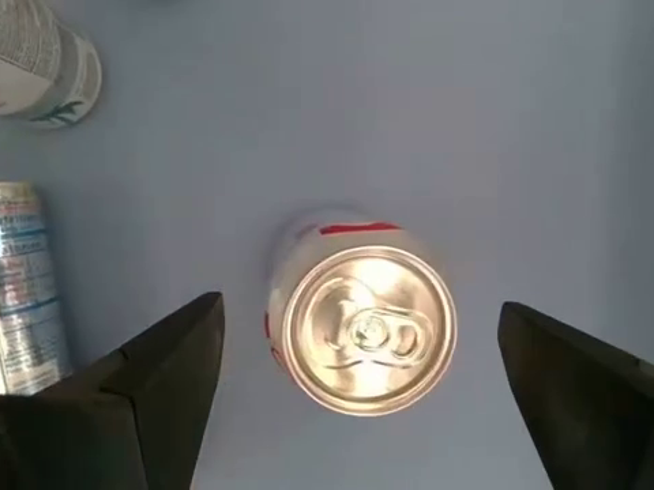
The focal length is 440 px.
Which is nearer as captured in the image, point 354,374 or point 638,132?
point 354,374

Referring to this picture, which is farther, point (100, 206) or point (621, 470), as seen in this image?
point (100, 206)

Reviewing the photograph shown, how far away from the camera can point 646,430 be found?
0.063m

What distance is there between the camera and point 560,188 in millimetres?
250

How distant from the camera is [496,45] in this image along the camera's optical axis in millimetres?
241

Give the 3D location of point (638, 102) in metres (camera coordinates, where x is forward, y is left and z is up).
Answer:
(0.252, -0.179, 0.082)

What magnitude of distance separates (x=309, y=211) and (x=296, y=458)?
13.5 cm

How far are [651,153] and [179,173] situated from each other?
0.268 m

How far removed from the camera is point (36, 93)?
176 mm

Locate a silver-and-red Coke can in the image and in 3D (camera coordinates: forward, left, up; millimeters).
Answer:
(363, 327), at (133, -11, -25)

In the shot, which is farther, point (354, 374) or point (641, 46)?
point (641, 46)

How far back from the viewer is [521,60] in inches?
9.59

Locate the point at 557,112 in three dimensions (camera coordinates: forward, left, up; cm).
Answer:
(24.8, -13.0, 7.5)

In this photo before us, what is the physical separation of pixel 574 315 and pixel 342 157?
0.533ft

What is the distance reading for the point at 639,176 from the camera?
0.255m

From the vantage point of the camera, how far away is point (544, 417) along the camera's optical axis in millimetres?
87

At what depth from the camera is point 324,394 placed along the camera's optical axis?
13.5cm

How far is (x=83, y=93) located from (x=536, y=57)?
0.237 m
